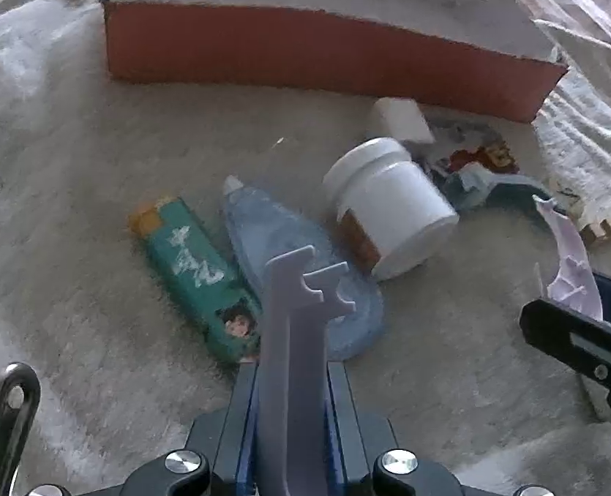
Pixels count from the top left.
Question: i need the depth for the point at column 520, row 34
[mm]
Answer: I'd estimate 292 mm.

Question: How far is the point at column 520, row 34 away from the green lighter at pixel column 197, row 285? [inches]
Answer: About 12.0 in apart.

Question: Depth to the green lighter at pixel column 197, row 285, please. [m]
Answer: It's about 0.154 m away.

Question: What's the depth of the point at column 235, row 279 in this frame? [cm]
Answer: Approximately 15.9 cm.

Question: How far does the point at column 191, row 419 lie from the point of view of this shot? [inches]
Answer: That's 5.4 in.

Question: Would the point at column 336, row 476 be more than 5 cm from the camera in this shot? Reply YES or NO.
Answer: YES

